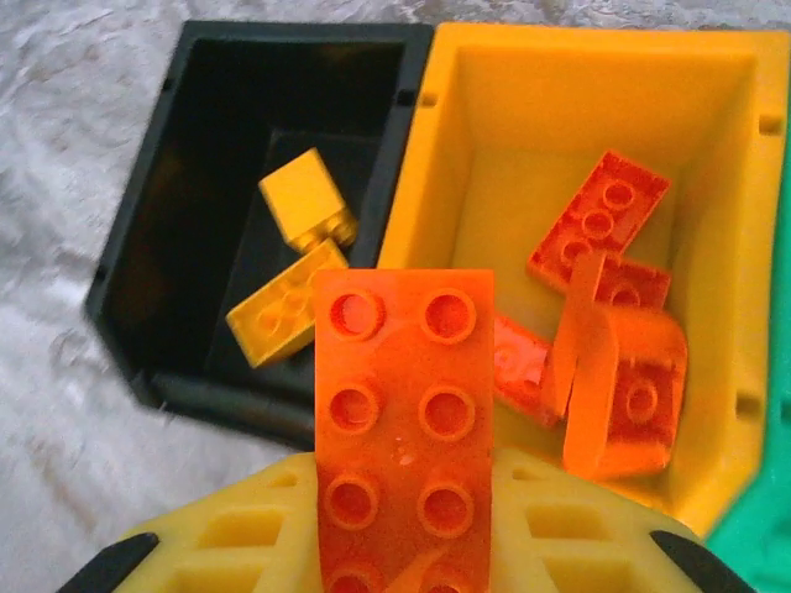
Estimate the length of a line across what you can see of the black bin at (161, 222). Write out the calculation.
Real size ≈ 18.6 cm
Opposite edges: (184, 416), (320, 24)
Apparent size = √((320 − 184)² + (416 − 24)²) = 415 px
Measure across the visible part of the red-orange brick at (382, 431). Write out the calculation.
Real size ≈ 2.9 cm
Opposite edges: (315, 431), (492, 431)
Apparent size = 492 − 315 = 177 px
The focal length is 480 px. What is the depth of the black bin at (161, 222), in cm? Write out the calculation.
Depth = focal length × real size ÷ apparent size = 480 × 18.6 ÷ 415 = 21.5 cm
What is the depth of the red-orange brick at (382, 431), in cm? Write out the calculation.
Depth = focal length × real size ÷ apparent size = 480 × 2.9 ÷ 177 = 7.9 cm
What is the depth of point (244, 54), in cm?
22.0
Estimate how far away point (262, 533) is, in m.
0.07
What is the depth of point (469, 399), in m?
0.07
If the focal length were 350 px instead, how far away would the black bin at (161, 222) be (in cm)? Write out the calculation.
Depth = focal length × real size ÷ apparent size = 350 × 18.6 ÷ 415 = 15.7 cm
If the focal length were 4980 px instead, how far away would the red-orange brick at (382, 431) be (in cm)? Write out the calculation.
Depth = focal length × real size ÷ apparent size = 4980 × 2.9 ÷ 177 = 81.6 cm
